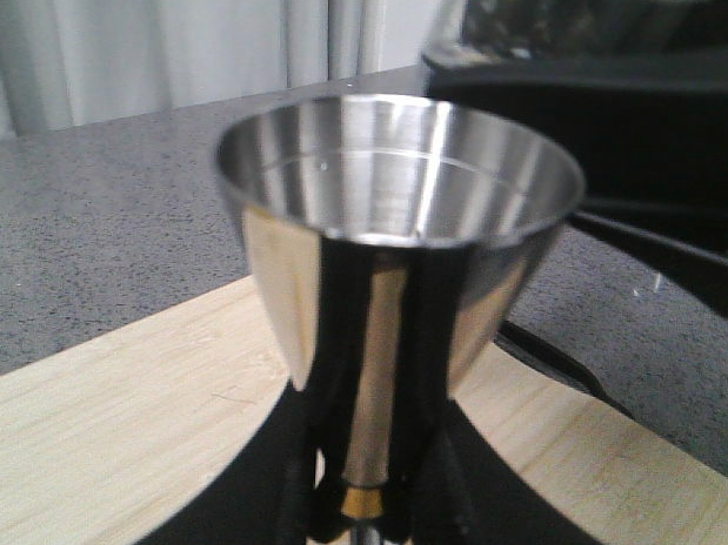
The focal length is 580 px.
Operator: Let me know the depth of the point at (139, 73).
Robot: Around 56.3 cm.
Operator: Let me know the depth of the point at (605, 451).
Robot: Around 24.1 cm.
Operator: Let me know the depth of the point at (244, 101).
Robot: Around 63.0 cm.
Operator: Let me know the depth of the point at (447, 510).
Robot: Around 7.1 cm.
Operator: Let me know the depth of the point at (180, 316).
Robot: Around 29.5 cm.
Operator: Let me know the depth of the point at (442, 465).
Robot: Around 8.1 cm.
